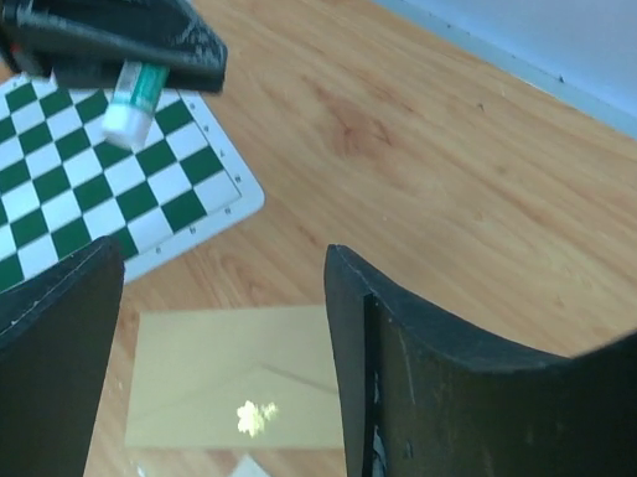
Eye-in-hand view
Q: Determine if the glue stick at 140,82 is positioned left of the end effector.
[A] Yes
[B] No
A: A
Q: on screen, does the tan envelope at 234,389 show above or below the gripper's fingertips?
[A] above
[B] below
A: B
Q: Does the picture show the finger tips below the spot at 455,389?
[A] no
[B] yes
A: A
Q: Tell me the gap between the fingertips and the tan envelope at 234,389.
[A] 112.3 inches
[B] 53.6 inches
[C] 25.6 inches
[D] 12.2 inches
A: D
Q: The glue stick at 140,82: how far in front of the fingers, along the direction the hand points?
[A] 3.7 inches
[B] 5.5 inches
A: A
